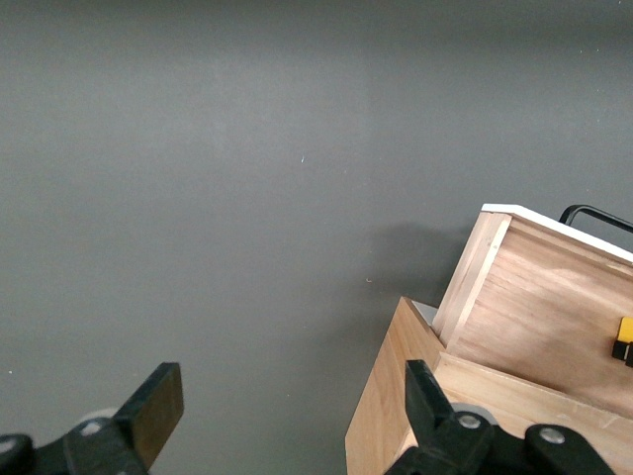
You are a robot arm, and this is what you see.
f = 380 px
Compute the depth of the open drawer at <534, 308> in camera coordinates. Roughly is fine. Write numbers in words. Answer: eighteen inches
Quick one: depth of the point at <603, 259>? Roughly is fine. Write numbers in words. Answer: seventeen inches
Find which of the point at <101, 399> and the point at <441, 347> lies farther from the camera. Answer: the point at <101, 399>
